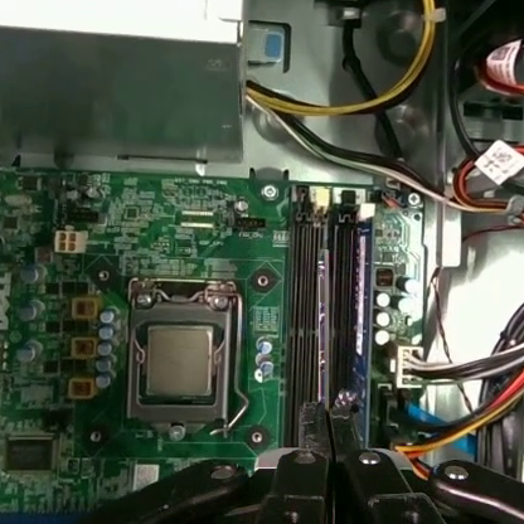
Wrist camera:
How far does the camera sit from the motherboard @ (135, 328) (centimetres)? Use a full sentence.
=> The camera is separated from the motherboard @ (135, 328) by 23.1 centimetres.
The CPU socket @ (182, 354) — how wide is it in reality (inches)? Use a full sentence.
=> The CPU socket @ (182, 354) measures 2.0 inches across.
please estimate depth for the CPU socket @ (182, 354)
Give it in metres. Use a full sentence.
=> Along the camera's viewing axis, the CPU socket @ (182, 354) is 0.232 metres out.
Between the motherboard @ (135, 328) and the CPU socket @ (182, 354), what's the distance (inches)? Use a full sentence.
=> The estimated distance from the CPU socket @ (182, 354) to the motherboard @ (135, 328) is 1.0 inches.
